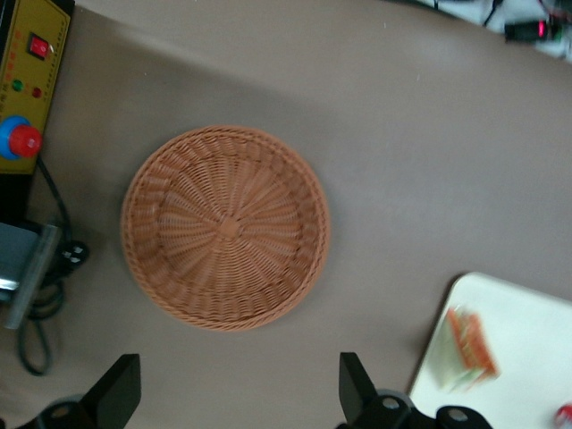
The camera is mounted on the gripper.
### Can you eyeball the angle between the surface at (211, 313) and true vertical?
35 deg

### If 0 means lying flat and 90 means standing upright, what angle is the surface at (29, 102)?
89 deg

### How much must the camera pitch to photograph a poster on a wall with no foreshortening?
84 deg

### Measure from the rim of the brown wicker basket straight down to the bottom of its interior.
0.040 m

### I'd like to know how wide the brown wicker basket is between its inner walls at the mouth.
0.274 m

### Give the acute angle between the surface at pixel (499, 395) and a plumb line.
89 deg

